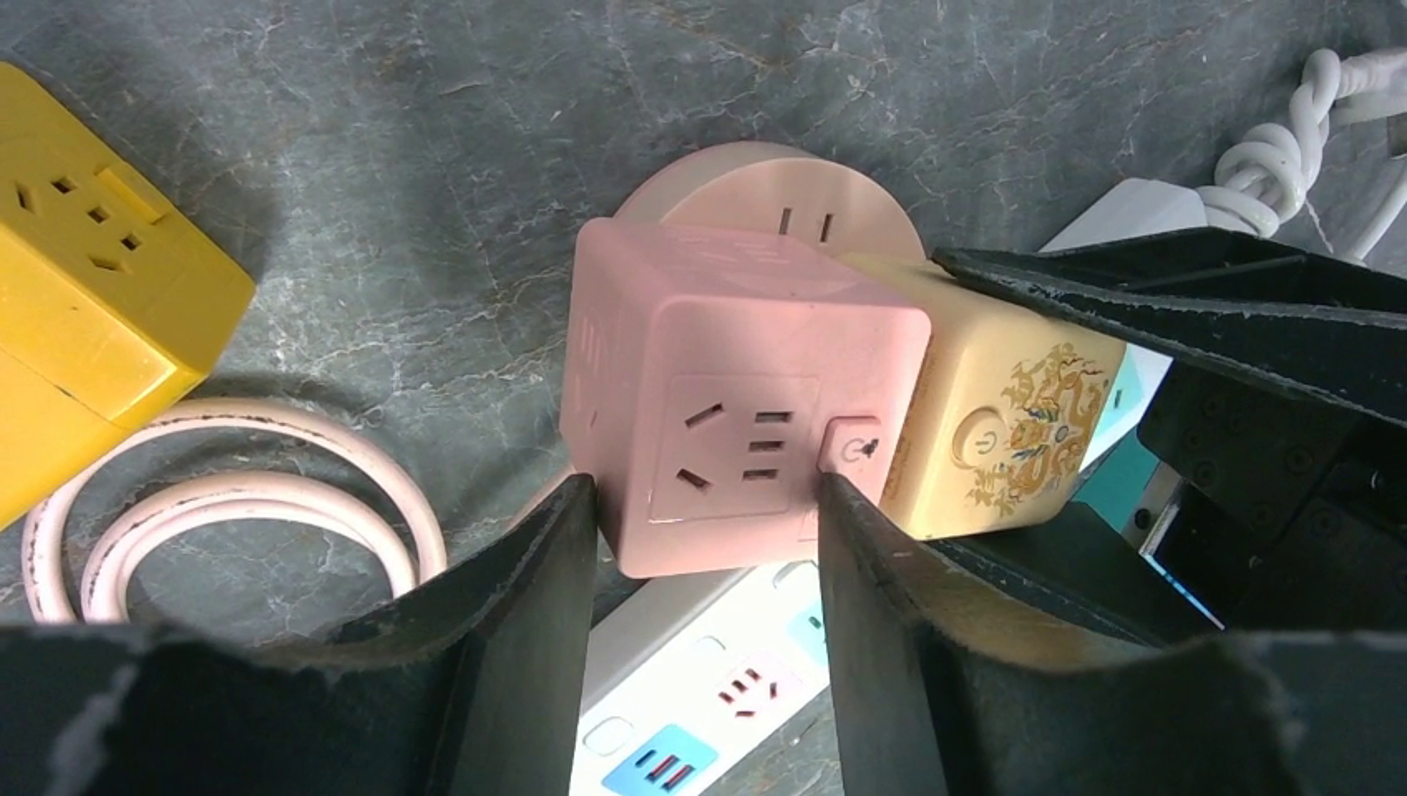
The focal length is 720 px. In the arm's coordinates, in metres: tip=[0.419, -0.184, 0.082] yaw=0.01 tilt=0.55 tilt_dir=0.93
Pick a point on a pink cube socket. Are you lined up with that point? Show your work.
Pink cube socket: at (739, 415)
Going straight down, the gripper lands at: (705, 489)
Error right in the picture ≈ 0.004 m
Error up in the picture ≈ 0.021 m
Picture right, in the arm's axes = (cos(yaw), sin(yaw)) = (cos(0.01), sin(0.01)) = (1.000, 0.010)
Picture up, in the arm's axes = (-sin(yaw), cos(yaw)) = (-0.010, 1.000)
Move = error right × picture right + error up × picture up = 0.004 × (1.000, 0.010) + 0.021 × (-0.010, 1.000) = (0.004, 0.021) m
Goal = tip + move = (0.419, -0.184) + (0.004, 0.021) = (0.423, -0.163) m
Length of the move = √(0.004² + 0.021²) = 0.021 m
Lined up (within 0.02 m)? 0.021 ≥ 0.02, so no
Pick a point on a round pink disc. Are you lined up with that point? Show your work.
Round pink disc: at (780, 191)
Going straight down, the gripper lands at: (705, 489)
Error right in the picture ≈ 0.040 m
Error up in the picture ≈ 0.050 m
Picture right, in the arm's axes = (cos(yaw), sin(yaw)) = (cos(0.01), sin(0.01)) = (1.000, 0.010)
Picture up, in the arm's axes = (-sin(yaw), cos(yaw)) = (-0.010, 1.000)
Move = error right × picture right + error up × picture up = 0.040 × (1.000, 0.010) + 0.050 × (-0.010, 1.000) = (0.040, 0.050) m
Goal = tip + move = (0.419, -0.184) + (0.040, 0.050) = (0.459, -0.134) m
Length of the move = √(0.040² + 0.050²) = 0.064 m
Lined up (within 0.02 m)? 0.064 ≥ 0.02, so no
